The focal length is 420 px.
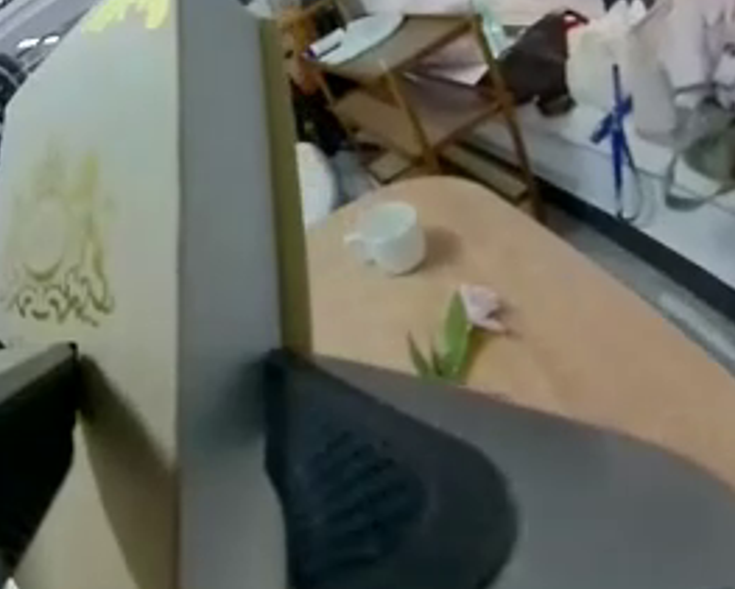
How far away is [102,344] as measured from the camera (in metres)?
0.094

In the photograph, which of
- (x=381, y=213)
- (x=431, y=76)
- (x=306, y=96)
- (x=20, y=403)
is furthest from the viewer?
(x=306, y=96)

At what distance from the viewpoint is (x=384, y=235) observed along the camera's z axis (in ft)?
2.473

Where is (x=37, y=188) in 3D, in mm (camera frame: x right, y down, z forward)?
(-97, -27, 98)

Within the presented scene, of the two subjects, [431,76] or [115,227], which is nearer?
[115,227]

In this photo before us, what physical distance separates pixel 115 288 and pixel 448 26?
1.023 meters

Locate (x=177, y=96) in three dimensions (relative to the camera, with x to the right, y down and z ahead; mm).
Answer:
(-40, -43, 79)

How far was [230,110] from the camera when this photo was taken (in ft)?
0.295

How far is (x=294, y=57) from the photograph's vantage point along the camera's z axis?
1400mm

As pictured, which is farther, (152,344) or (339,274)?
(339,274)

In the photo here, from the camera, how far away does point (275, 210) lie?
102 mm

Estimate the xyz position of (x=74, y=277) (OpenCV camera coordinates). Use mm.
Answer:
(-75, 0, 95)

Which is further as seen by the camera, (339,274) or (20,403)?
(339,274)

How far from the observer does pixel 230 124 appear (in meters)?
0.090

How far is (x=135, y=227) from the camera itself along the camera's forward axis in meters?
0.087

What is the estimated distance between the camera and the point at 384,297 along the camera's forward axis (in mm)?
764

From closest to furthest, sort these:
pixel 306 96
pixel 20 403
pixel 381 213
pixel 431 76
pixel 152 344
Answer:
1. pixel 20 403
2. pixel 152 344
3. pixel 381 213
4. pixel 431 76
5. pixel 306 96

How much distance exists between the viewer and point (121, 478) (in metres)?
0.099

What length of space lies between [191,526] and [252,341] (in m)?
0.047

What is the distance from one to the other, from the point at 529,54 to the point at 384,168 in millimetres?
706

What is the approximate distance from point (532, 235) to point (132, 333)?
2.386ft

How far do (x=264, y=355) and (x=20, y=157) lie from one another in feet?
0.338

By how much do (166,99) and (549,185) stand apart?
1.342 meters
